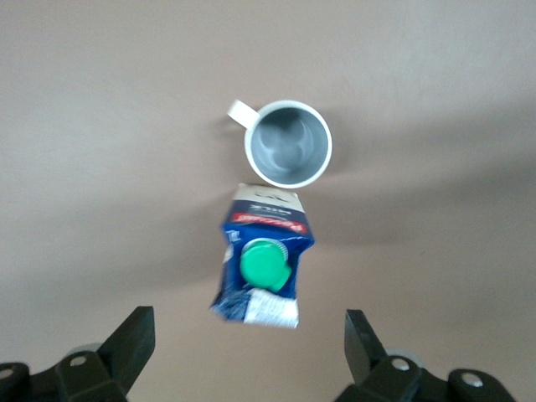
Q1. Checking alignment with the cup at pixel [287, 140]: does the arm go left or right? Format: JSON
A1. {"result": "right"}

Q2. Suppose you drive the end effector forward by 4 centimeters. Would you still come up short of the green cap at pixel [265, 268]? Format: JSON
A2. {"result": true}

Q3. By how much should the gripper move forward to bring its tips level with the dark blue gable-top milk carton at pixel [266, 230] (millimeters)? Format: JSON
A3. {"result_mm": 81}

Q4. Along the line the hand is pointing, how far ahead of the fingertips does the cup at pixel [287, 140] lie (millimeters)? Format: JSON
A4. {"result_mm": 252}

